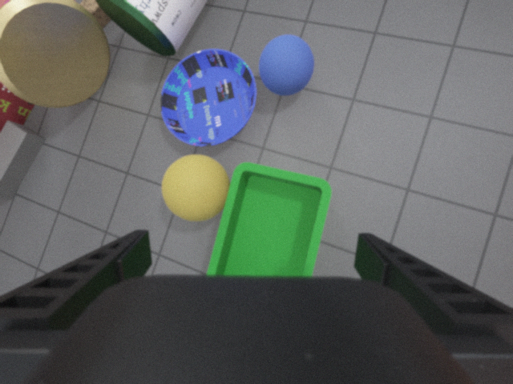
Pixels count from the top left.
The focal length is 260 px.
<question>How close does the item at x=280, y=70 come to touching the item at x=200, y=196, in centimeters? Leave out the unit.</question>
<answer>6.6</answer>
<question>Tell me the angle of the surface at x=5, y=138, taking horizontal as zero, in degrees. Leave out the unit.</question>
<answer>0</answer>
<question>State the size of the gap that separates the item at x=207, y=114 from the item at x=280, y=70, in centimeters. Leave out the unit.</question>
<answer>0.5</answer>
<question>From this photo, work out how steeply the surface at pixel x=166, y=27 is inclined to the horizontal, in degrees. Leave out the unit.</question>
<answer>78</answer>
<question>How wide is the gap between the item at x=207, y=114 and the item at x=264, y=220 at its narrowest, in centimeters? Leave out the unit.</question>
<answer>2.5</answer>
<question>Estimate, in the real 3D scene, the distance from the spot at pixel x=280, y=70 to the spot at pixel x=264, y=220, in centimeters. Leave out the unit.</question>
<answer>10.5</answer>
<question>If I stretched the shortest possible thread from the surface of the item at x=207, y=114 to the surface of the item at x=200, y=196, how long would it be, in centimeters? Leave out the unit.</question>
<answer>1.0</answer>
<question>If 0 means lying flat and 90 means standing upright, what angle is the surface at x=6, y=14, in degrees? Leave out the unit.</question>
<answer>45</answer>
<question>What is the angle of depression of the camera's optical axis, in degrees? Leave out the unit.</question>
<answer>77</answer>
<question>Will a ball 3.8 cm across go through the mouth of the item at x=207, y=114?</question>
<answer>Yes.</answer>
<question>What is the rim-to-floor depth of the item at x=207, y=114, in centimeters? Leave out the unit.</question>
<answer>1.3</answer>
